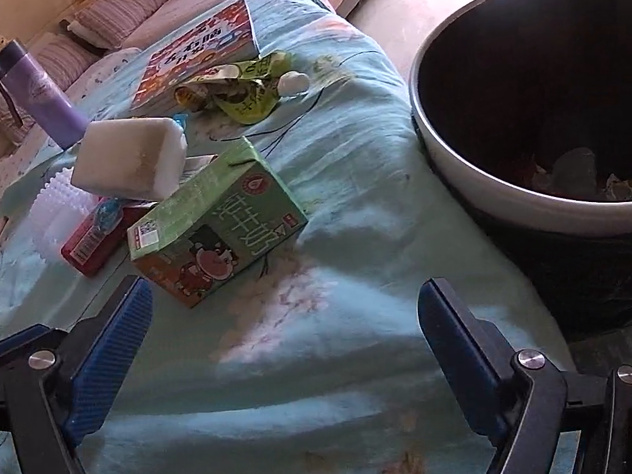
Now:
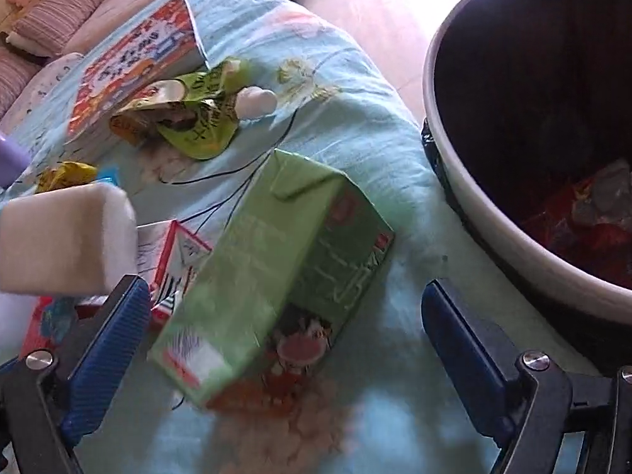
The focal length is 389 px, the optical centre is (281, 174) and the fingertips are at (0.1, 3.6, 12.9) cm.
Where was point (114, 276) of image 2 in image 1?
[160, 187]
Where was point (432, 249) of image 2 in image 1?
[398, 171]
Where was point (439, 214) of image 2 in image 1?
[408, 152]
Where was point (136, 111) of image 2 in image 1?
[199, 84]
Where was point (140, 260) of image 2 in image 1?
[184, 179]
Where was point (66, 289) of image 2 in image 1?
[124, 186]
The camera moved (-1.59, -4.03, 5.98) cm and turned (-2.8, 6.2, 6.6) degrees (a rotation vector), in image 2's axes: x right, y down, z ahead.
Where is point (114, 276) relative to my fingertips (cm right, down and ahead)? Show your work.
Same point in image 1: (160, 187)
Lens distortion: too large to triangulate
Estimated depth: about 14.8 cm
Right of the camera: about -7.0 cm
Down from the camera: about 4.3 cm
Offset = (right, down, depth) - fingertips = (-7.0, 4.3, 14.8) - (0.1, 3.6, 12.9) = (-7.1, 0.7, 1.9) cm
Is that point where the fingertips would close? no
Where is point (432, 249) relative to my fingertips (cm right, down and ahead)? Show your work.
Same point in image 1: (398, 171)
Lens distortion: small
Without the rotation = (398, 171) rotated by (2.8, -6.2, -6.6) degrees = (352, 142)
Shift in y = 142 - 249 = -107 px
Pixels from centre = 142 - 174 = -32 px
Depth = (focal length * move down - pixels from centre * move ahead) / shift = (389 * (-4.03) - (-32) * 5.98) / (-107) = (-1567.67 - (-191.36)) / (-107) = -1376.31 / (-107) = 12.9 cm
Right of the camera: about 5.3 cm
Down from the camera: about 2.7 cm
Offset = (right, down, depth) - fingertips = (5.3, 2.7, 12.9) - (0.1, 3.6, 12.9) = (5.2, -0.9, 0.0) cm
Is that point where the fingertips would close? no
